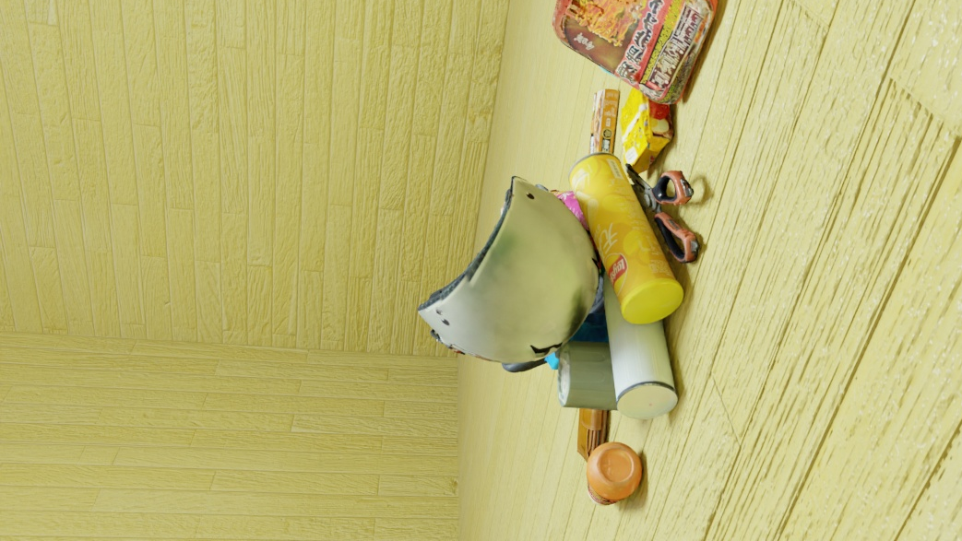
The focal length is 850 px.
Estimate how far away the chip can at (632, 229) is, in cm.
97.8
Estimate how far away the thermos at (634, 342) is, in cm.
98.7
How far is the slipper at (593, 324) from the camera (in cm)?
129.0
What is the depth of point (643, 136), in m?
1.044
